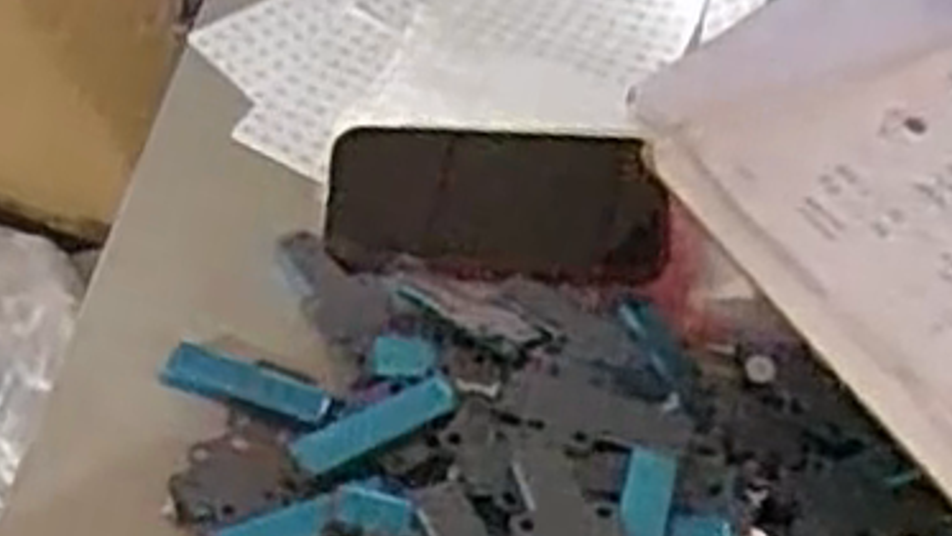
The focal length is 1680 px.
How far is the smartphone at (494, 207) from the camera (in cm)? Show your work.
Opposite edges: (323, 198), (669, 216)
Real span across the line of sight ≈ 17.2 cm
Span in pixels = √((669 − 323)² + (216 − 198)²) = 346 px
Depth = focal length × real span / span in pixels = 1680 × 17.2 / 346 = 83.5 cm
